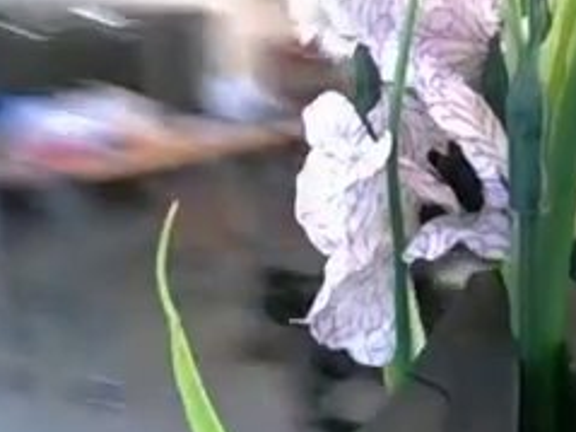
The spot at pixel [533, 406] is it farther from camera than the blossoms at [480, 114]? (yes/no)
No.
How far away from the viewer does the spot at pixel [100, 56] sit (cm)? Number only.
439
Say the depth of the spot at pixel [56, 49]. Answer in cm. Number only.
436
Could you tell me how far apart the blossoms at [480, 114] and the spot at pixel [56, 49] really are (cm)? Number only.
452
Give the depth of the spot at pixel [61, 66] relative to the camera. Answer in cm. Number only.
436
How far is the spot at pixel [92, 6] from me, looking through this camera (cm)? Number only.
438
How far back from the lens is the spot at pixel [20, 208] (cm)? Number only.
430
